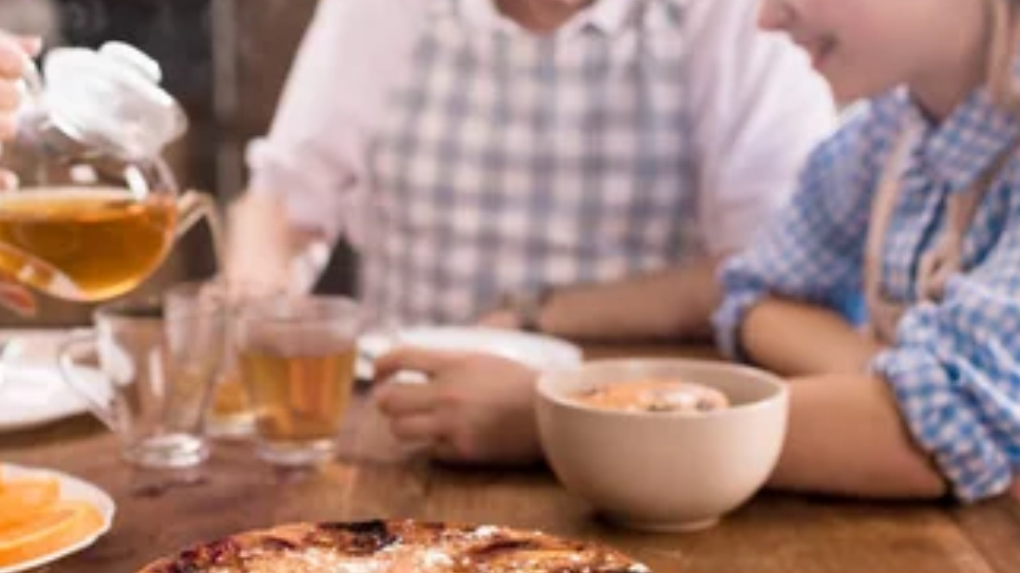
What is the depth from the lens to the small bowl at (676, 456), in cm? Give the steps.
Edge pixels: (538, 435), (786, 435)
Actual size across the view ≈ 17.0 cm
Apparent size = 786 - 538 = 248 px
Focal length ≈ 1840 px
Depth = focal length · actual size / apparent size = 1840 · 17.0 / 248 = 126.1 cm
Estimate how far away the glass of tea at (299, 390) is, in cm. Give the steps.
Edge pixels: (299, 296), (299, 466)
Actual size across the view ≈ 13.6 cm
Apparent size = 466 - 296 = 170 px
Depth = focal length · actual size / apparent size = 1840 · 13.6 / 170 = 147.2 cm
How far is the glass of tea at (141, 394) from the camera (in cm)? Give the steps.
Edge pixels: (171, 294), (170, 472)
Actual size across the view ≈ 14.3 cm
Apparent size = √((171 - 170)² + (472 - 294)²) = 178 px
Depth = focal length · actual size / apparent size = 1840 · 14.3 / 178 = 147.8 cm
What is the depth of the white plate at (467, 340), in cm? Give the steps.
Edge pixels: (356, 360), (581, 350)
Actual size across the view ≈ 23.2 cm
Apparent size = √((581 - 356)² + (360 - 350)²) = 225 px
Depth = focal length · actual size / apparent size = 1840 · 23.2 / 225 = 189.7 cm
